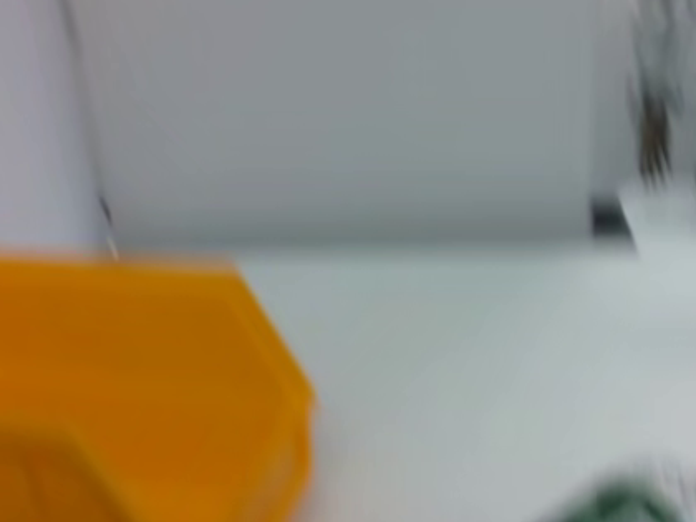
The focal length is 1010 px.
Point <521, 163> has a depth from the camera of 79.6 cm.
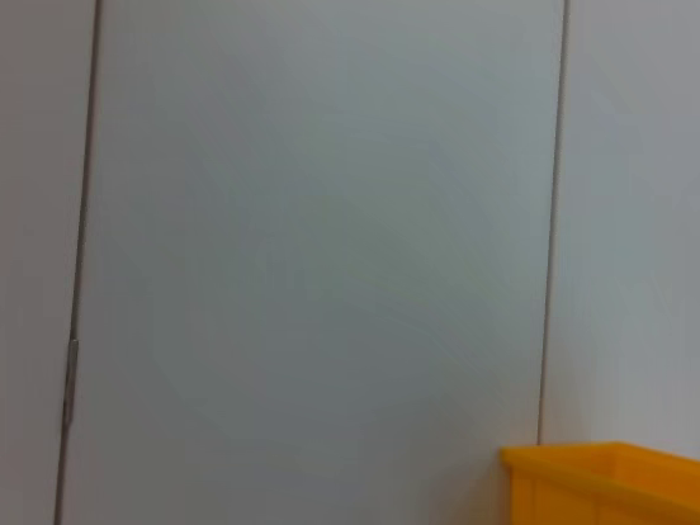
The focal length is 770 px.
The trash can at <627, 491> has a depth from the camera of 53.2 cm.
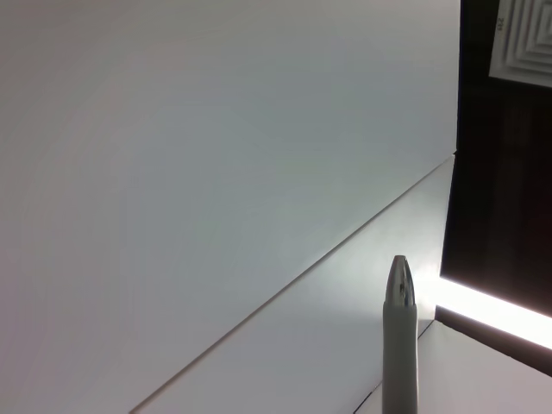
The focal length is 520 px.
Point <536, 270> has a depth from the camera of 230.1 cm.
